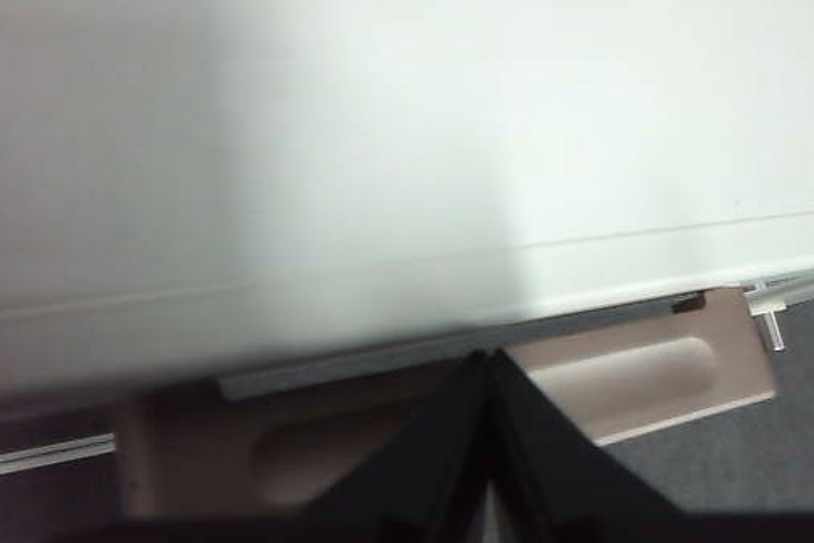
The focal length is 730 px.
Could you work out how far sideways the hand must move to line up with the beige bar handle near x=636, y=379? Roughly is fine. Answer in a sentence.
Taken left-right from the claw, the beige bar handle near x=636, y=379 is located 3 cm right.
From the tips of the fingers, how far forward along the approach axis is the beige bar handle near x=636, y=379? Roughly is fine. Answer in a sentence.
To be level with the beige bar handle near x=636, y=379, the gripper must still advance 3 cm.
